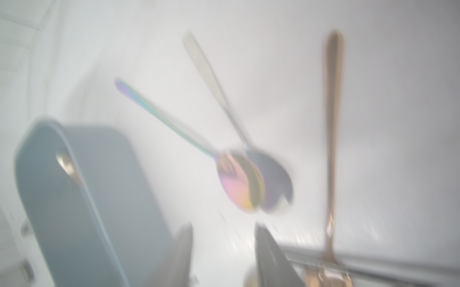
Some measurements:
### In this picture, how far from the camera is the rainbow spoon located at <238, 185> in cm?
13.2

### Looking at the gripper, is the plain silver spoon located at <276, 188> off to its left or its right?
right

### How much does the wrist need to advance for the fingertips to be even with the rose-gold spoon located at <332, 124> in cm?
4.8

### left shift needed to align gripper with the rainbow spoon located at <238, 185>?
Nope

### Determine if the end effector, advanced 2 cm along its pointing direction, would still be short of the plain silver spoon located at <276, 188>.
Yep

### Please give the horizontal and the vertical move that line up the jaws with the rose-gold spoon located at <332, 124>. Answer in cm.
right 7.8, then up 4.8

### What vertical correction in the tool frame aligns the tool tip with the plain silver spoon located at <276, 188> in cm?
up 0.2

